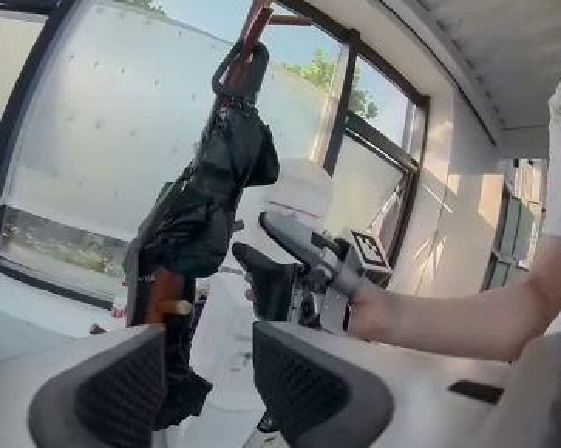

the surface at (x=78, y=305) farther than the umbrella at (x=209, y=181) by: 604 mm
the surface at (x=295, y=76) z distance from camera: 1322 mm
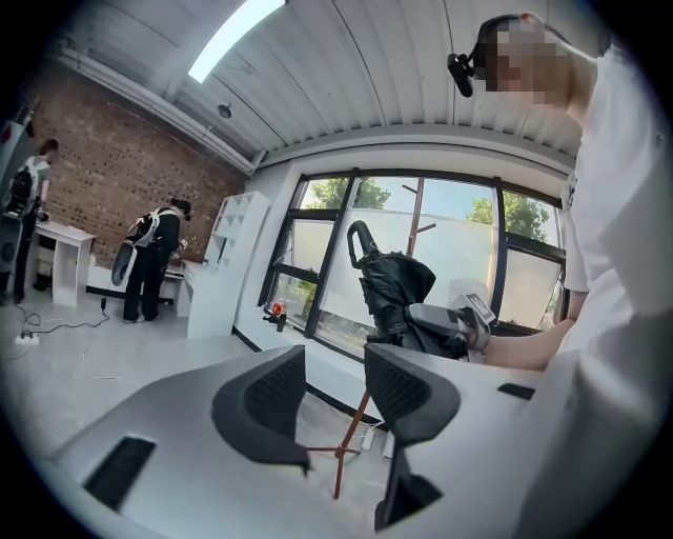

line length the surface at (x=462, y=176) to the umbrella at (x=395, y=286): 2021 mm
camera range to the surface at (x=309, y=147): 1812 mm
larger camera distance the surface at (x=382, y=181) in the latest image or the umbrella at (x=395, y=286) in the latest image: the surface at (x=382, y=181) in the latest image
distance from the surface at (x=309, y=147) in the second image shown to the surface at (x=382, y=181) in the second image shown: 1073 mm
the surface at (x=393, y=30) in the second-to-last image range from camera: 1296 mm
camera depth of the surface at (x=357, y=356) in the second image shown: 1473 mm
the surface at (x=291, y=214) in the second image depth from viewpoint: 2176 mm
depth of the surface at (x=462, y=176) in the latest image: 1335 mm
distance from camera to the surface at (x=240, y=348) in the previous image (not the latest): 696 mm
